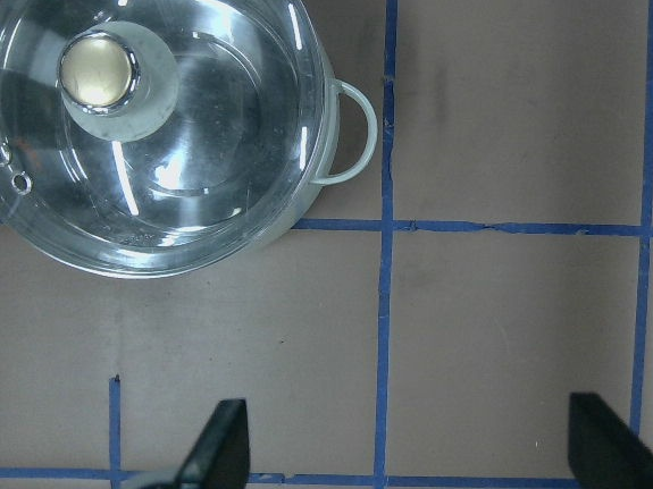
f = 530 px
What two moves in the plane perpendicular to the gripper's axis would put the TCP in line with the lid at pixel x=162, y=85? The offset is 12.9 cm left and 11.7 cm up.
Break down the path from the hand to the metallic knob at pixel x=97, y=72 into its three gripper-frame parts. Go 15.4 cm left, 12.0 cm up and 13.2 cm forward.
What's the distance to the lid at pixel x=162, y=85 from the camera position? Around 30.4 cm.
